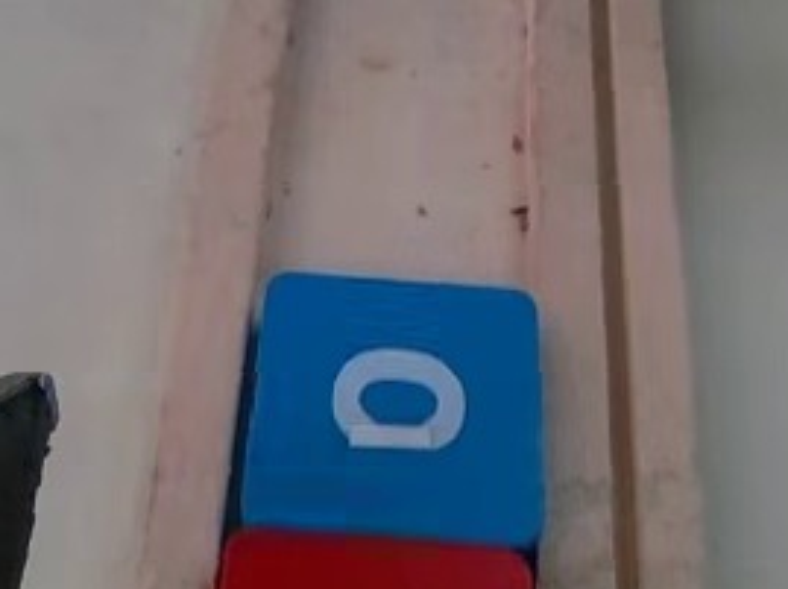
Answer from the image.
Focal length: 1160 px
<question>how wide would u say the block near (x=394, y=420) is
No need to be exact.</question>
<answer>3 centimeters wide.</answer>
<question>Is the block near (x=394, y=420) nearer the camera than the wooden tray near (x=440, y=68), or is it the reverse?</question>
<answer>The block is closest.</answer>
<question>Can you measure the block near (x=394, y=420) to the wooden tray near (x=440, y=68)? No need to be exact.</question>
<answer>About 6 centimeters apart.</answer>
